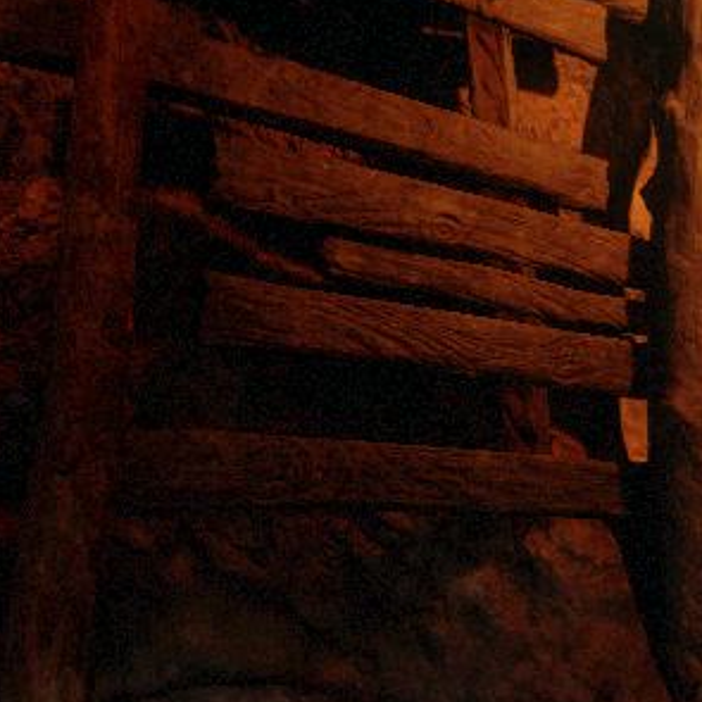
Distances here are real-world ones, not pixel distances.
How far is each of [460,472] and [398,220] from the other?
3.26ft

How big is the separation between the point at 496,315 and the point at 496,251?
0.88 feet

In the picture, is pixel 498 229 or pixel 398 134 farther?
pixel 498 229

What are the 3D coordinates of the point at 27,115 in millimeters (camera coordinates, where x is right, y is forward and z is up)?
(-1140, 2651, 825)

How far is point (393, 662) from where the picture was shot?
3.14m

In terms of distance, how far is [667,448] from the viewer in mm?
3255

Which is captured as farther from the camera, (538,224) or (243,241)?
(538,224)

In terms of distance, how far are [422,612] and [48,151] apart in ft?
7.59

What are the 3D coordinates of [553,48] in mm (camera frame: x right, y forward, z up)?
(970, 3750, 1456)

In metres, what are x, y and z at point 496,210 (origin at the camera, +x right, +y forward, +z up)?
(0.59, 3.15, 0.57)

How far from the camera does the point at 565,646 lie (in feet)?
9.94

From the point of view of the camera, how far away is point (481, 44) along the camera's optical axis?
329 centimetres

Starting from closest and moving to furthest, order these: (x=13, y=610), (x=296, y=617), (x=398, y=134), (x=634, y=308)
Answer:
(x=13, y=610), (x=398, y=134), (x=296, y=617), (x=634, y=308)

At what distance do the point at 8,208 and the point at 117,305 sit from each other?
0.75 m

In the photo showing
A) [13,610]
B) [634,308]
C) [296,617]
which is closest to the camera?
[13,610]

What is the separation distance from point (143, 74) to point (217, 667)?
7.24 feet

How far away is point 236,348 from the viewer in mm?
2572

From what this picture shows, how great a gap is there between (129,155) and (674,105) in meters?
2.45

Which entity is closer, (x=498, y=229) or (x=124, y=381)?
(x=124, y=381)

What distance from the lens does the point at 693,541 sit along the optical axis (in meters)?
3.19

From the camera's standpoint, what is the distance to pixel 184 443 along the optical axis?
2423 millimetres

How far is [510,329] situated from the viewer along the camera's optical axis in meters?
3.13

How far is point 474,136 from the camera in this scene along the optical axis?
311cm
